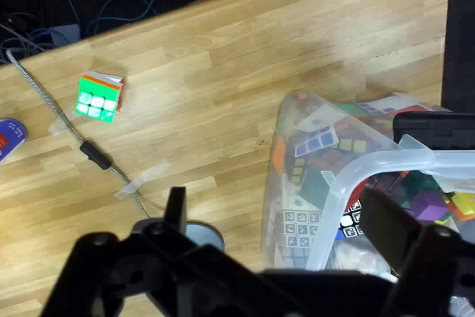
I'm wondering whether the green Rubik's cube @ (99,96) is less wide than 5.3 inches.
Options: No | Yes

Yes

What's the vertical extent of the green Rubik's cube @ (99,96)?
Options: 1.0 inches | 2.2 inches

2.2 inches

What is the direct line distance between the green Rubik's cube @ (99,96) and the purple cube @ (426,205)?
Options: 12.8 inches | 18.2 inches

18.2 inches

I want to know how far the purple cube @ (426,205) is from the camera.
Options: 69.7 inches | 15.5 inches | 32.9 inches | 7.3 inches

15.5 inches

